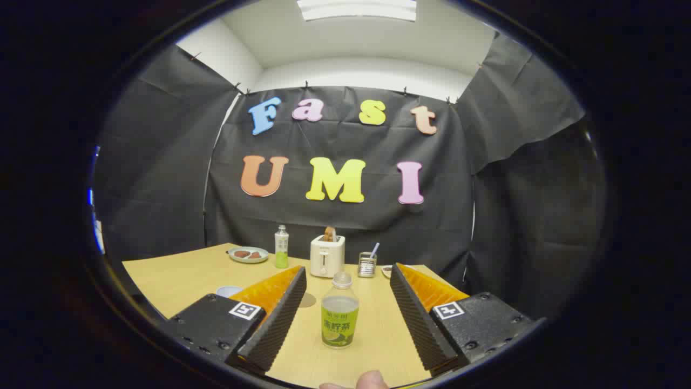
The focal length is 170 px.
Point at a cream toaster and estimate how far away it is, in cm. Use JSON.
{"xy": [327, 256], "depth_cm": 61.6}
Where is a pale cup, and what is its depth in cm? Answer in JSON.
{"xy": [229, 292], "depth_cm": 26.3}
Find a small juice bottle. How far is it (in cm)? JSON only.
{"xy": [339, 313], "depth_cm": 19.2}
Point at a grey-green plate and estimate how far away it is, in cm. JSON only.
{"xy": [248, 254], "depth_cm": 67.1}
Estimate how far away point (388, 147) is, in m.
0.974
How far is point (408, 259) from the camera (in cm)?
86.7
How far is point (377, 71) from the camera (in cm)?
118.0
